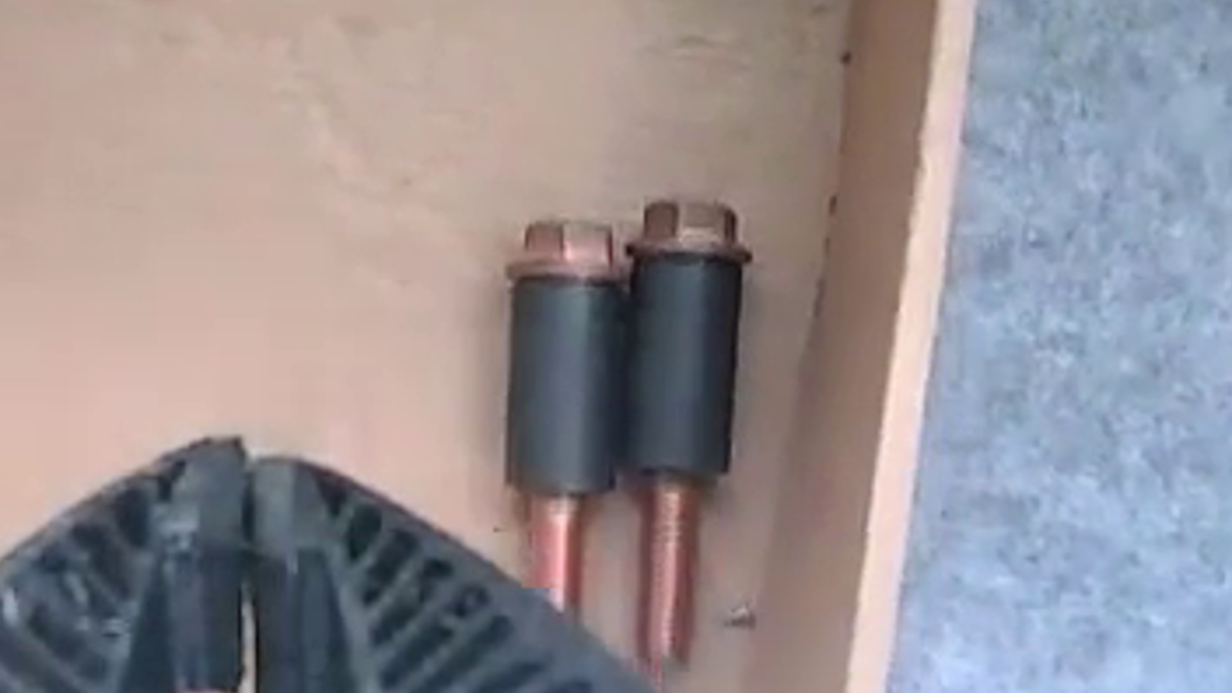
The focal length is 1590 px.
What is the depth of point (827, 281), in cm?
26.1
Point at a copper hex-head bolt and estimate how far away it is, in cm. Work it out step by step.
Pixel: (565, 274)
Endpoints: (509, 416), (621, 416)
Size in pixels = 621 - 509 = 112 px
Physical size ≈ 1.8 cm
Depth = focal length × physical size / size in pixels = 1590 × 1.8 / 112 = 25.6 cm
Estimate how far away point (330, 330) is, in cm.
27.8
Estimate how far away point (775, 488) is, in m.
0.26
